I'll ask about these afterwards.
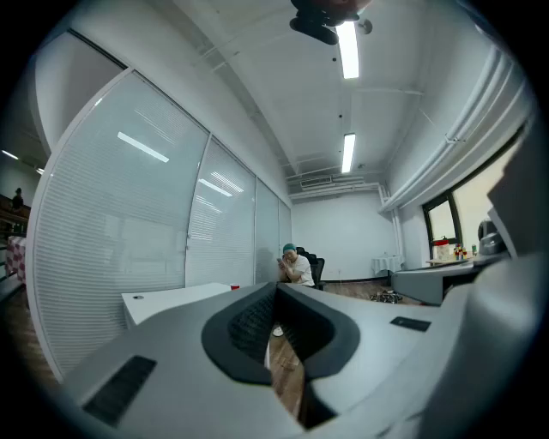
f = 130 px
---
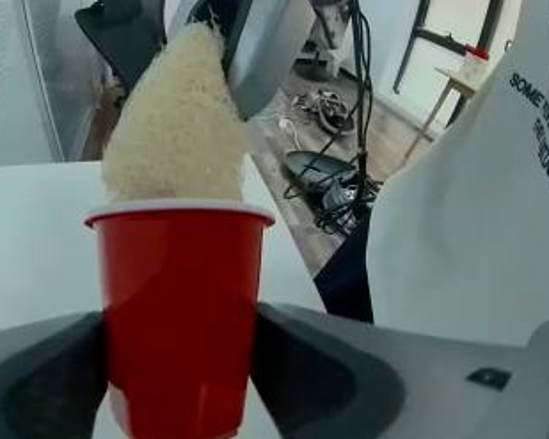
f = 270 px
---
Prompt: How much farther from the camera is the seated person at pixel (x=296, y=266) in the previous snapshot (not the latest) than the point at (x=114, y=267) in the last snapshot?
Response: 5.0 feet

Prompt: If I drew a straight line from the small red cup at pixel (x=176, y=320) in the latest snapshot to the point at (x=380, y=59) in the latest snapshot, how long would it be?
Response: roughly 14.3 feet

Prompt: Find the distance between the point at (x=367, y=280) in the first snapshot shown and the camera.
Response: roughly 9.1 feet

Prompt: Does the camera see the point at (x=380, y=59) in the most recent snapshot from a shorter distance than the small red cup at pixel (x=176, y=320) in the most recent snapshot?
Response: no

